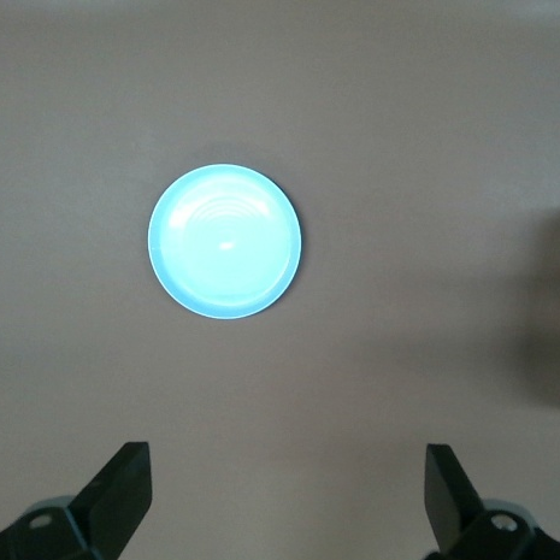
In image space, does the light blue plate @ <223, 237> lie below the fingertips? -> no
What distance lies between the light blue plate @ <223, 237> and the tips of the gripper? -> 44.6 centimetres
